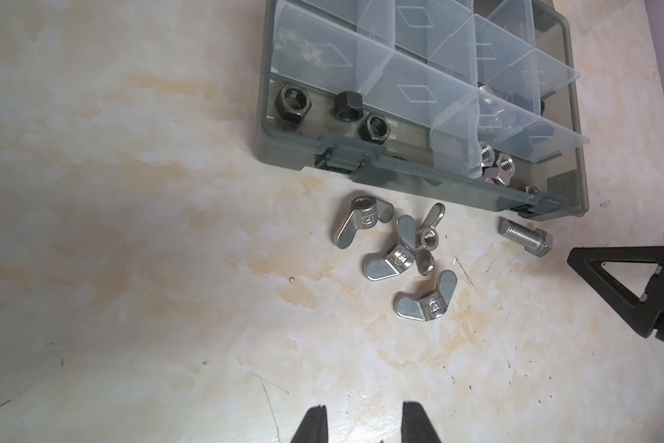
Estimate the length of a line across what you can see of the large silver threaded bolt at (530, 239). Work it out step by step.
Real size ≈ 5.4 cm
Edge pixels: (499, 227), (551, 247)
Apparent size = √((551 − 499)² + (247 − 227)²) = 56 px
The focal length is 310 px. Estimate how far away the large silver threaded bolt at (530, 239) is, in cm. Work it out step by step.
Distance = focal length × real size ÷ apparent size = 310 × 5.4 ÷ 56 = 29.9 cm
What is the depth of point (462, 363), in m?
0.260
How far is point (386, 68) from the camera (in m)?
0.208
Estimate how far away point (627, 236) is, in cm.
41.8
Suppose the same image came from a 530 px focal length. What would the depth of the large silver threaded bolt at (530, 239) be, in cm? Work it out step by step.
Distance = focal length × real size ÷ apparent size = 530 × 5.4 ÷ 56 = 51.1 cm
